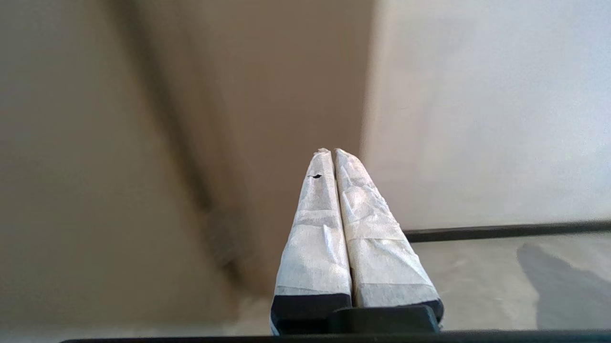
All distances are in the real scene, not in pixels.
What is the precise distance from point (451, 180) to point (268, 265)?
45.9cm

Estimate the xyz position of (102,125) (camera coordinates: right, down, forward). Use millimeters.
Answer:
(-217, -55, 334)

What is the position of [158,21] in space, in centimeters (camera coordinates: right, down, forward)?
(-15.8, -16.8, 33.5)

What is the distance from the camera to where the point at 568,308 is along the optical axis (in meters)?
0.731

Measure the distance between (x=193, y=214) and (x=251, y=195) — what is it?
0.095 metres

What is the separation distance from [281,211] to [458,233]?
1.917 ft

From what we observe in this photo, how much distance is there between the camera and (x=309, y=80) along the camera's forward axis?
1.218 ft

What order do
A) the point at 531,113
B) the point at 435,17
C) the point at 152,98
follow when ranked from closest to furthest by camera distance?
the point at 152,98
the point at 435,17
the point at 531,113

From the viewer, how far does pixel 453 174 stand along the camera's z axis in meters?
0.710

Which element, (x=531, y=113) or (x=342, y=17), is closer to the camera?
(x=342, y=17)

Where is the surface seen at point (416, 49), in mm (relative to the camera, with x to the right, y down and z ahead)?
(184, -209, 509)

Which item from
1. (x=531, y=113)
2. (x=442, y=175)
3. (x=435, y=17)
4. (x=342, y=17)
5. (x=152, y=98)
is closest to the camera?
(x=342, y=17)

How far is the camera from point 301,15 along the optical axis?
322mm

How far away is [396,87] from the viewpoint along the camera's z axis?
55.6cm

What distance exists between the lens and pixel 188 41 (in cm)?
34.7

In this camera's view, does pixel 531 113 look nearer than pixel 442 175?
Yes

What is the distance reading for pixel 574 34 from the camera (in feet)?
1.638

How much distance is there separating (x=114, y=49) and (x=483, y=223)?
90.2 centimetres

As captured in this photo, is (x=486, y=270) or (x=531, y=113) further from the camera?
(x=486, y=270)

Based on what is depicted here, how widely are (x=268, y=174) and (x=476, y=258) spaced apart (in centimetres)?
66.3

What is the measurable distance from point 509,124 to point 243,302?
2.294 ft

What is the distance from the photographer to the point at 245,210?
53.5 cm

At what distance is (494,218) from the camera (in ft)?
2.742
